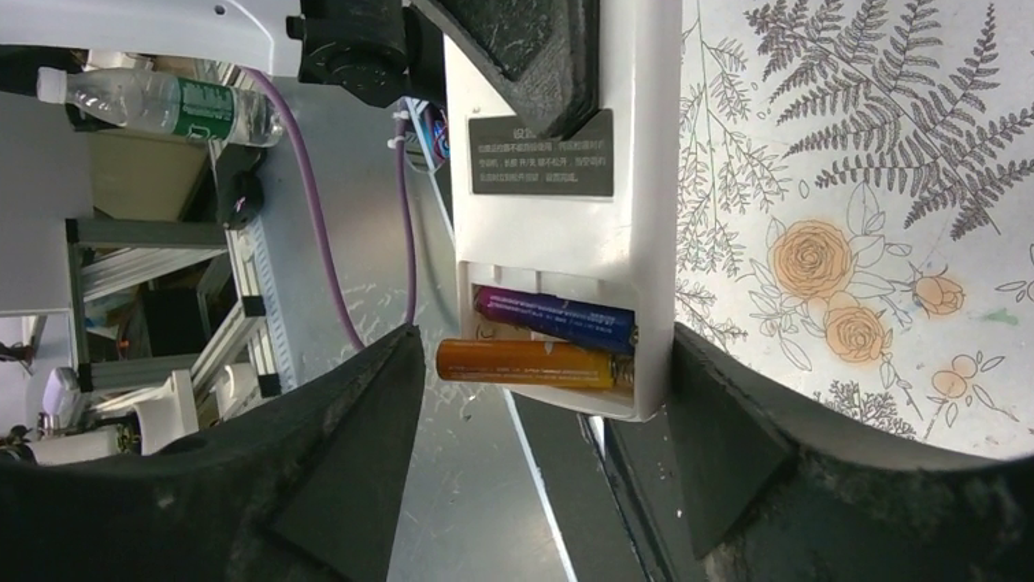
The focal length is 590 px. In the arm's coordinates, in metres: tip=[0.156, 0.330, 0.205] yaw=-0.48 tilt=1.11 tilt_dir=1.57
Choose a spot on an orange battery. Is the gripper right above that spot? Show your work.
Orange battery: at (488, 362)
Spot straight below the gripper: (540, 332)
Error right in the image: about 0.000 m
Error up in the image: about -0.006 m
Image right, in the arm's axes = (cos(yaw), sin(yaw)) = (cos(-0.48), sin(-0.48)) = (0.887, -0.462)
Image up, in the arm's axes = (-sin(yaw), cos(yaw)) = (0.462, 0.887)
Move = error right * image right + error up * image up = 0.000 * (0.887, -0.462) + (-0.006) * (0.462, 0.887) = (-0.003, -0.005) m
Goal = tip + move = (0.156, 0.330) + (-0.003, -0.005) = (0.153, 0.325) m
Distance to move = sqrt((-0.003)^2 + (-0.005)^2) = 0.006 m
Lined up (within 0.02 m)? 0.006 < 0.02, so yes
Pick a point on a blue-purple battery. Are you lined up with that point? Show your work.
Blue-purple battery: at (592, 325)
Spot straight below the gripper: (540, 332)
Error right in the image: about 0.024 m
Error up in the image: about 0.004 m
Image right, in the arm's axes = (cos(yaw), sin(yaw)) = (cos(-0.48), sin(-0.48)) = (0.887, -0.462)
Image up, in the arm's axes = (-sin(yaw), cos(yaw)) = (0.462, 0.887)
Move = error right * image right + error up * image up = 0.024 * (0.887, -0.462) + 0.004 * (0.462, 0.887) = (0.023, -0.008) m
Goal = tip + move = (0.156, 0.330) + (0.023, -0.008) = (0.179, 0.322) m
Distance to move = sqrt(0.023^2 + (-0.008)^2) = 0.024 m
Lined up (within 0.02 m)? 0.024 >= 0.02, so no
